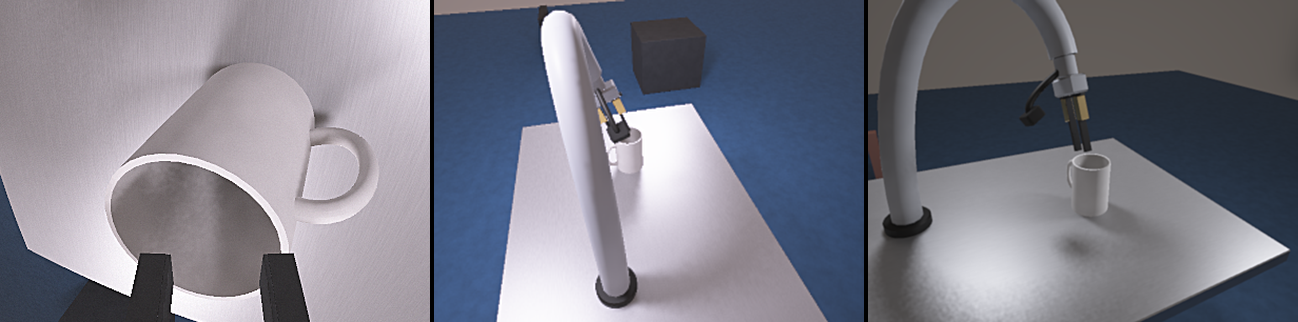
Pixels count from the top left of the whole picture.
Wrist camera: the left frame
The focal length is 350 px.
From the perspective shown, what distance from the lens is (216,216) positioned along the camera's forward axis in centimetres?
21.2

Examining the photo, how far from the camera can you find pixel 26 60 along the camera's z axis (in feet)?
0.89

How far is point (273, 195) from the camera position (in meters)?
0.13

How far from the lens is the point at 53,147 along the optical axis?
12.53 inches

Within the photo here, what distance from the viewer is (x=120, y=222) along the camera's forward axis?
0.529ft

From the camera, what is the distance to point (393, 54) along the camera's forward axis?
18.1 cm

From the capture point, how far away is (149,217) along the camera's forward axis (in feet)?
0.60

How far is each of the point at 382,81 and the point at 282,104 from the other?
7.0 centimetres

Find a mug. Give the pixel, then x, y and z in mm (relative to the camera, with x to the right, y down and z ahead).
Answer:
(211, 210), at (-2, 31, 214)

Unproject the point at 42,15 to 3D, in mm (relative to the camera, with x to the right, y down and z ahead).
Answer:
(-139, -117, 242)

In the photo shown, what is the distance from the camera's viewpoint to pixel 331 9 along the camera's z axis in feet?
0.59

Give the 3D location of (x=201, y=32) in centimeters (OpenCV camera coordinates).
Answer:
(-0.9, -8.2, 21.3)
